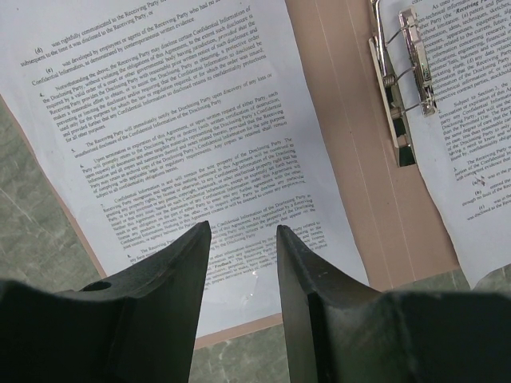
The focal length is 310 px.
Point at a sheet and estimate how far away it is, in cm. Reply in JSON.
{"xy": [165, 115], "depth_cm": 23.0}
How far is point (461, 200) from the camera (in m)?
0.25
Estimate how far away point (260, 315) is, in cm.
28.2
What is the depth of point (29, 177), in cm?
24.3
